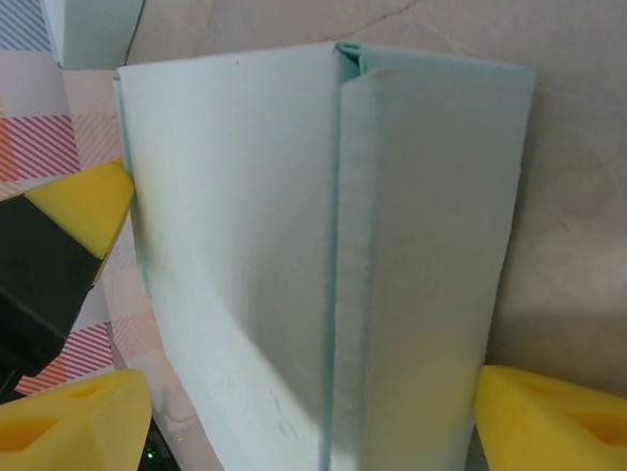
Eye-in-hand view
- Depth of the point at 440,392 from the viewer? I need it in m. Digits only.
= 0.086
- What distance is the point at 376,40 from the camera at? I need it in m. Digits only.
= 0.106
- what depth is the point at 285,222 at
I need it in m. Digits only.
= 0.078
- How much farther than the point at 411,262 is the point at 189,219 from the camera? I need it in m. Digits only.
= 0.055
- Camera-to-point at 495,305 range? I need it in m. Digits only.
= 0.096
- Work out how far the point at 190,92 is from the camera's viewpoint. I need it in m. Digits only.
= 0.103
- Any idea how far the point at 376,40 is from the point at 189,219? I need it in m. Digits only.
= 0.072
